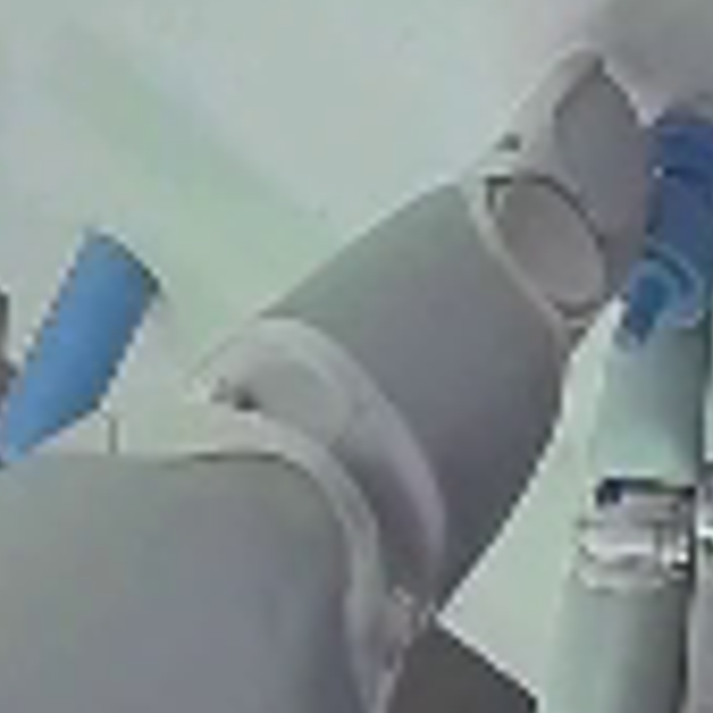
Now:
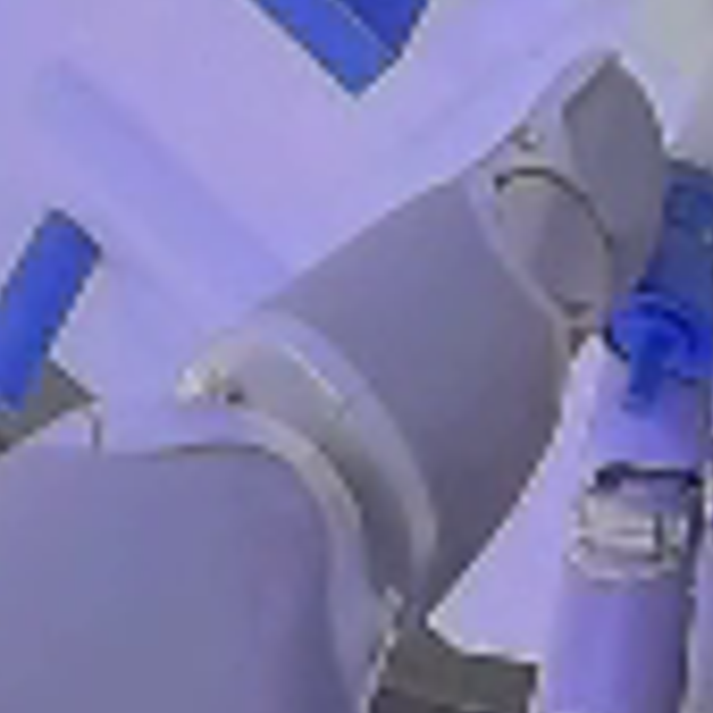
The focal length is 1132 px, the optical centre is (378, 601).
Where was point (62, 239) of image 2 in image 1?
[107, 270]
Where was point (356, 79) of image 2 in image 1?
out of view
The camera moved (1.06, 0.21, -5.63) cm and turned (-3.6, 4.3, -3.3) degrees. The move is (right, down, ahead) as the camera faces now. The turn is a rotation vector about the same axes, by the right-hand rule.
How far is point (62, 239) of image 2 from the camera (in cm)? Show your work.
Same point in image 1: (107, 270)
Lens distortion: too large to triangulate
Depth by eye ≈ 24.9 cm
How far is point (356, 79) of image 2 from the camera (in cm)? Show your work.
Same point in image 1: out of view, so can't triangulate
Depth by eye ≈ 11.7 cm
